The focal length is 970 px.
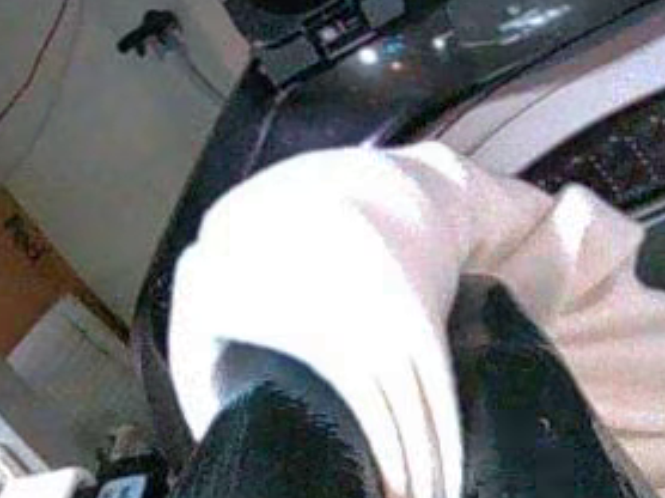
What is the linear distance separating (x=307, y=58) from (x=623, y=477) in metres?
0.75

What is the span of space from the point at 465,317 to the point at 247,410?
0.080 ft

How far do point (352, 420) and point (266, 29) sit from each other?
2.484 feet

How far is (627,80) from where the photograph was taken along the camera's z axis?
689mm

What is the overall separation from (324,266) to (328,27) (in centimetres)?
72.2

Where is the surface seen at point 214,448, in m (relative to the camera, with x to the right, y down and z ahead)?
(-0.008, 0.014, 0.067)

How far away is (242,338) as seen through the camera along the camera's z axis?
0.250 ft

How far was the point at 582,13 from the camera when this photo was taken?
0.71 meters

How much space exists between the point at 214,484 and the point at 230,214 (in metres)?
0.03

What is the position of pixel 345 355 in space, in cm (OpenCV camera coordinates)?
(0.1, 0.8, 7.1)

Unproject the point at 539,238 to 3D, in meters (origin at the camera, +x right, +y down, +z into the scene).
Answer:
(0.025, -0.001, 0.119)

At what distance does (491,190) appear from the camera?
0.11 meters

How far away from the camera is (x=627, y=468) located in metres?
0.07

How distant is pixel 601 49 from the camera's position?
2.337 ft

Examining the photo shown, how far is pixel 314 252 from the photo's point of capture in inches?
3.09

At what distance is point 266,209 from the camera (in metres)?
0.09

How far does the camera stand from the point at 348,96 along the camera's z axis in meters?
0.78
